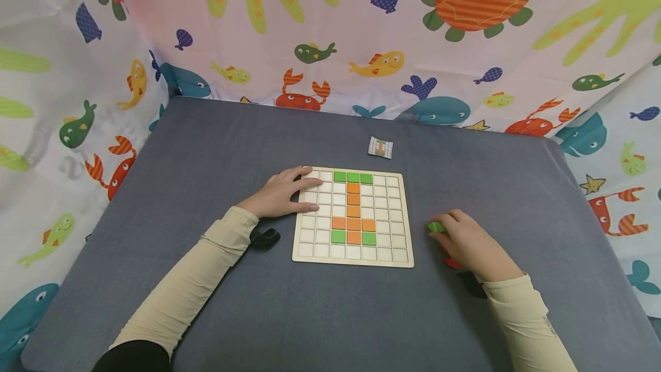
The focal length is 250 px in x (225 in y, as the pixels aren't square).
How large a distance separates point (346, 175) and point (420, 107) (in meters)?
0.272

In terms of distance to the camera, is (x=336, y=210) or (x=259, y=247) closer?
(x=259, y=247)

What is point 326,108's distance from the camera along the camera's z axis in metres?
0.640

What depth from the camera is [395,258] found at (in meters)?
0.457

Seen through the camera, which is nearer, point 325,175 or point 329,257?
point 329,257

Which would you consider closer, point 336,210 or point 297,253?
point 297,253

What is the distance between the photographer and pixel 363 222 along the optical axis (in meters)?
0.489

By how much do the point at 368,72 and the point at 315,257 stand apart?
0.441 metres

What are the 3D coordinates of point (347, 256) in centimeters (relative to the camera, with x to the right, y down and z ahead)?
(3.3, 14.1, 45.3)

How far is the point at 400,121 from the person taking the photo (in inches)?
25.48

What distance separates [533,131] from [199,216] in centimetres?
84.0

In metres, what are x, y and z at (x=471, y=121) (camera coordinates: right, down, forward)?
(0.362, -0.183, 0.637)

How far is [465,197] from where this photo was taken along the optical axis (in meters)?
0.547

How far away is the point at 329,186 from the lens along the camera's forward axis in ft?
1.722

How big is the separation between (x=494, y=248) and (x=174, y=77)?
0.759m

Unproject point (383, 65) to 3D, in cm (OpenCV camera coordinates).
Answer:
(11.5, -28.4, 53.0)

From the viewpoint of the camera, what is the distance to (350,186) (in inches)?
20.79

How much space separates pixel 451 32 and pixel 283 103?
0.391m

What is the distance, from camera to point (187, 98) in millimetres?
631

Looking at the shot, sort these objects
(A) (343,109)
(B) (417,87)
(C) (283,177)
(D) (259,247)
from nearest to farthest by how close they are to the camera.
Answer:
(D) (259,247) → (C) (283,177) → (B) (417,87) → (A) (343,109)

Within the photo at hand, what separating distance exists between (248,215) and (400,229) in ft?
0.933

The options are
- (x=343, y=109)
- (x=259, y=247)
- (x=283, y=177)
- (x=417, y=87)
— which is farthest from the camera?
(x=343, y=109)

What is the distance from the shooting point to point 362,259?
1.485ft
